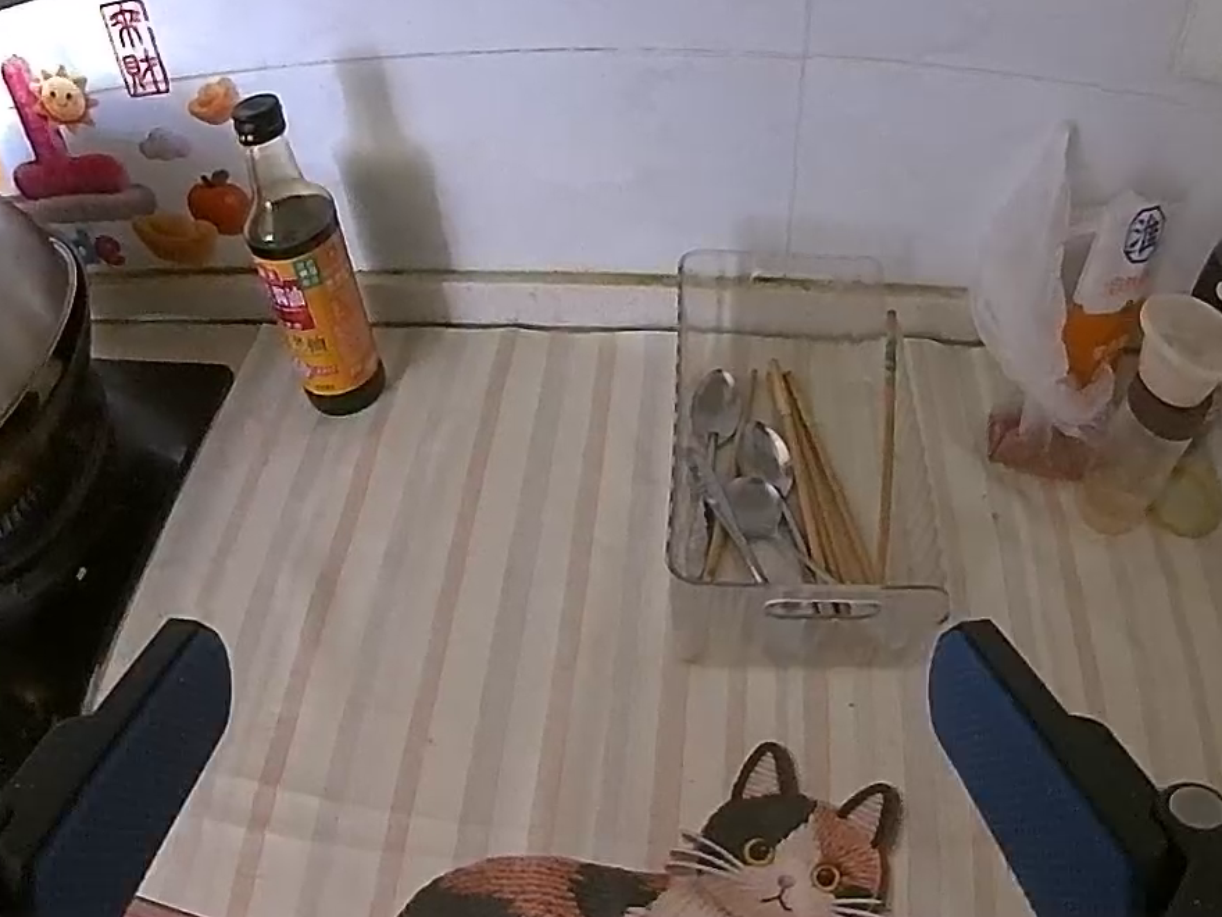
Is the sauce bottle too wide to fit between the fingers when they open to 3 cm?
Yes
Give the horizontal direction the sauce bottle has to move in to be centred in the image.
Right
